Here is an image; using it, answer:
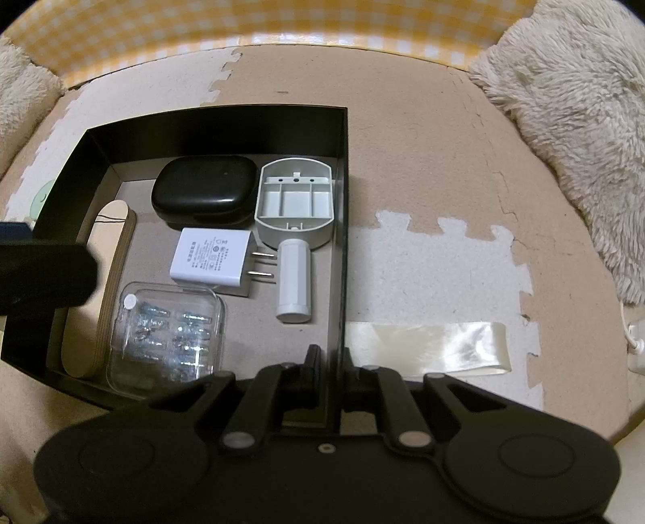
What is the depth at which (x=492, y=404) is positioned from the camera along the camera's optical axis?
0.066 metres

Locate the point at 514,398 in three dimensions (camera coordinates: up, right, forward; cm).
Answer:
(-8.3, 12.8, 16.8)

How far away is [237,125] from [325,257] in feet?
0.351

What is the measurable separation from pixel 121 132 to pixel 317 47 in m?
0.289

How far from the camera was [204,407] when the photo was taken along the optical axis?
64 millimetres

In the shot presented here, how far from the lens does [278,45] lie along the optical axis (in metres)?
0.315

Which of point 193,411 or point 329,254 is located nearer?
point 193,411

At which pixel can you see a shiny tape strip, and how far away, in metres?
[427, 349], 0.174 metres

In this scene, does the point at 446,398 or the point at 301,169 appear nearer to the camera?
the point at 446,398

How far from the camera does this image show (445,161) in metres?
0.240

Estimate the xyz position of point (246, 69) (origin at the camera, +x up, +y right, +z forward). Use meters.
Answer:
(0.252, -0.100, 0.286)

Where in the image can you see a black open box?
[73,169]

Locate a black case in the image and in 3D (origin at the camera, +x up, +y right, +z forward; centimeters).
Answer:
[206, 194], at (5.4, -7.9, 17.5)

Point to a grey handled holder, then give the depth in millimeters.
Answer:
(296,208), 191 millimeters

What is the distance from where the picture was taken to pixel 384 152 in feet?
0.782

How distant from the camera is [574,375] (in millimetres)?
173

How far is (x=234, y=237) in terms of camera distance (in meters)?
0.171

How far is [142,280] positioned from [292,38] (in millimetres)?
363

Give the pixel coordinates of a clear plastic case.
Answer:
(167, 335)

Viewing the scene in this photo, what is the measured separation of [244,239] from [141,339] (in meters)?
0.095

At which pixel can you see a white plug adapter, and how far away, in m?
[214,262], 0.165 m

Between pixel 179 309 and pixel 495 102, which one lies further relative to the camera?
pixel 495 102

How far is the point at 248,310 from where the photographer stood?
0.180 meters
